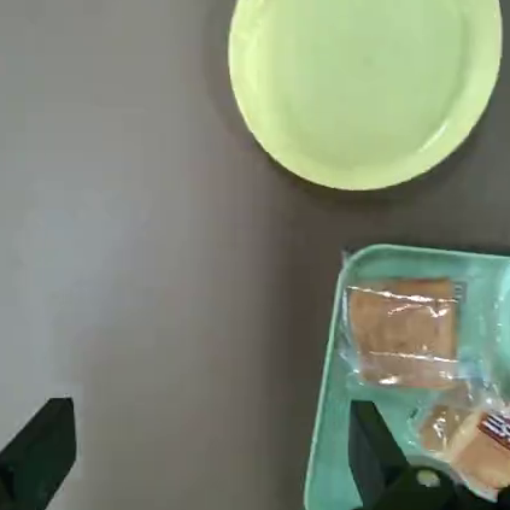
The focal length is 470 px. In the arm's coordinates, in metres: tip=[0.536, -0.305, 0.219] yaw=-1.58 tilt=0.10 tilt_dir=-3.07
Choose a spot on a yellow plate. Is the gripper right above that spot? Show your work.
Yellow plate: at (365, 69)
Spot straight below the gripper: (231, 256)
Error right in the image ≈ 0.099 m
Error up in the image ≈ 0.140 m
Image right, in the arm's axes = (cos(yaw), sin(yaw)) = (cos(-1.58), sin(-1.58)) = (-0.009, -1.000)
Image up, in the arm's axes = (-sin(yaw), cos(yaw)) = (1.000, -0.009)
Move = error right × image right + error up × image up = 0.099 × (-0.009, -1.000) + 0.140 × (1.000, -0.009) = (0.139, -0.100) m
Target = tip + move = (0.536, -0.305) + (0.139, -0.100) = (0.675, -0.405) m
Length of the move = √(0.139² + (-0.100)²) = 0.171 m
Lined up (within 0.02 m)? 0.171 ≥ 0.02, so no
